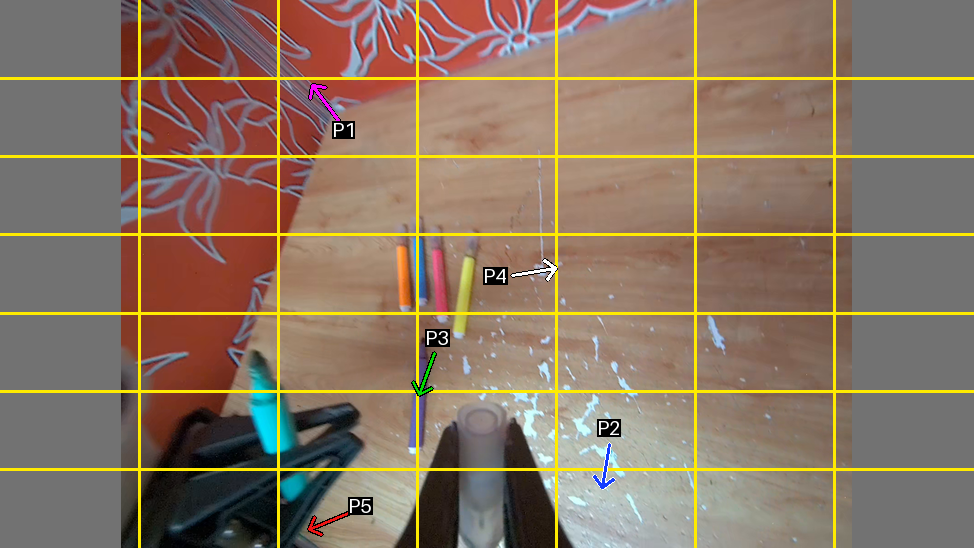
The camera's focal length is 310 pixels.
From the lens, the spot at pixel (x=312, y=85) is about 694 mm away.
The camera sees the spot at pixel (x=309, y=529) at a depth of 398 mm.
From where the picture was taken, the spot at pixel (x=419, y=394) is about 378 mm away.
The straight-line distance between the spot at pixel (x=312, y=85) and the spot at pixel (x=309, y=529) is 793 mm.
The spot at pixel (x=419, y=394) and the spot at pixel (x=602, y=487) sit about 214 mm from each other.
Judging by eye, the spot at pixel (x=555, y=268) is 363 mm from the camera.
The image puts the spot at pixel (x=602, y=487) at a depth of 280 mm.
